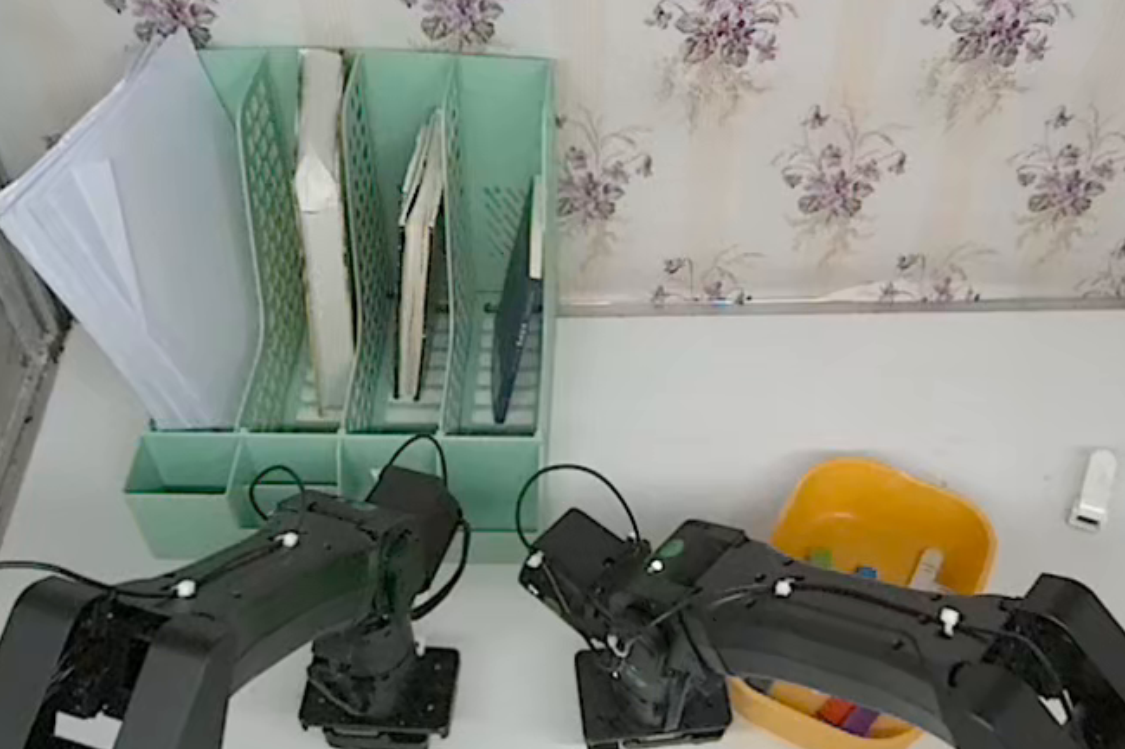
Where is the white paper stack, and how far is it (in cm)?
(144, 220), 96.5 cm
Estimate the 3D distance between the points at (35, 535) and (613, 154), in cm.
60.3
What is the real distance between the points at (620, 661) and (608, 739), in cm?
15.2
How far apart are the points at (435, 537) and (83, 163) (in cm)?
39.5
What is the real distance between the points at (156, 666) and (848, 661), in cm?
31.4
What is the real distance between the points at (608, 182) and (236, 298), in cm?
35.1
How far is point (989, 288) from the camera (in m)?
1.276
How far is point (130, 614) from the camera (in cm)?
54.1
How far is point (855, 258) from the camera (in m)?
1.246
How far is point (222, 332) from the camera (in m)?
1.072
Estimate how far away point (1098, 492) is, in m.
1.061
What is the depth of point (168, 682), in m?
0.508
